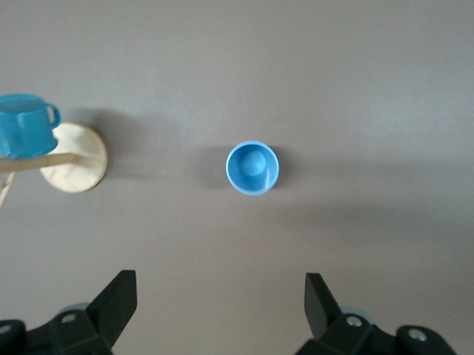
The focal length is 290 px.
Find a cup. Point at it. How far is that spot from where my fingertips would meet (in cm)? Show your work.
Where the fingertips would meet: pixel (221, 289), depth: about 16.4 cm
Cup: pixel (27, 123), depth: about 38.9 cm
Ahead = object depth - fingertip depth = 38.9 - 16.4 = 22.5 cm
Right of the fingertips: about -28.0 cm
Down from the fingertips: about -14.0 cm
Total distance = sqrt(ahead^2 + right^2 + down^2) = sqrt(22.5^2 + (-28.0)^2 + (-14.0)^2) = 38.6 cm
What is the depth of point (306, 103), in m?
0.51
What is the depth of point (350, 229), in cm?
54.0
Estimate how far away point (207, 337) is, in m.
0.59
